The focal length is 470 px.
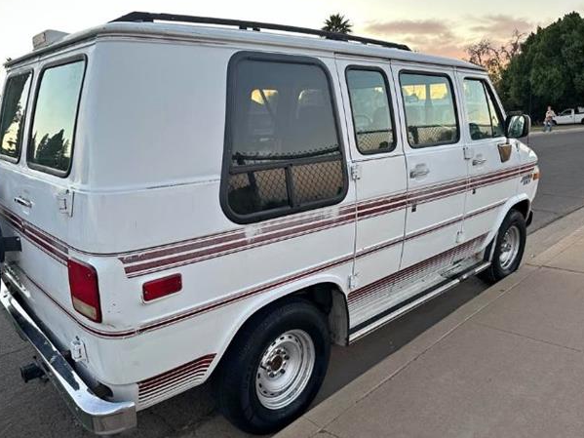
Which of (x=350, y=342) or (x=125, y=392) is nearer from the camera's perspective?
(x=125, y=392)

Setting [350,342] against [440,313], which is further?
[440,313]

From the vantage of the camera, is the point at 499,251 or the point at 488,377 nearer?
the point at 488,377

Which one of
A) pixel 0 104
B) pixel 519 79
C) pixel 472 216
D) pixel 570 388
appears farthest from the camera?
pixel 519 79

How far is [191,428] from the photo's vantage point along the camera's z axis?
9.59ft

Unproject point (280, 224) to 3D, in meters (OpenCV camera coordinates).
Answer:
(-0.06, 0.03, 2.59)

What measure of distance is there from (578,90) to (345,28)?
21877 millimetres

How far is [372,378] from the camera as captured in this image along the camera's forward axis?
3.09 metres

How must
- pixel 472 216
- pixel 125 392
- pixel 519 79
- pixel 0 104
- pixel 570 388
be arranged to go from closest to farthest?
pixel 125 392 → pixel 570 388 → pixel 0 104 → pixel 472 216 → pixel 519 79

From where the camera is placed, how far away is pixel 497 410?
276cm

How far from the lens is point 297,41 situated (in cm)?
267

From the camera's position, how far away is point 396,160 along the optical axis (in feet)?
10.8

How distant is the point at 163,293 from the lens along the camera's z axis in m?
2.16

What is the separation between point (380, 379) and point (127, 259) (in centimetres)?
187

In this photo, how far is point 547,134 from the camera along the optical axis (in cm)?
3149

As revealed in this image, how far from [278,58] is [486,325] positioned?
8.89 feet

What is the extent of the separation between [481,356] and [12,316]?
3.20 m

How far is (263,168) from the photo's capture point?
8.27ft

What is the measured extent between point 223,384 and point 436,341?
1.76 m

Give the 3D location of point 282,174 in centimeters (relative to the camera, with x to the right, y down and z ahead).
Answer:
(-5, -25, 262)

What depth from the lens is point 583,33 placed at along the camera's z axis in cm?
4244

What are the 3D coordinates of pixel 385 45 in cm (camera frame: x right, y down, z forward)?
(71, -131, 355)

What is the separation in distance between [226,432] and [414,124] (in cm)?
250
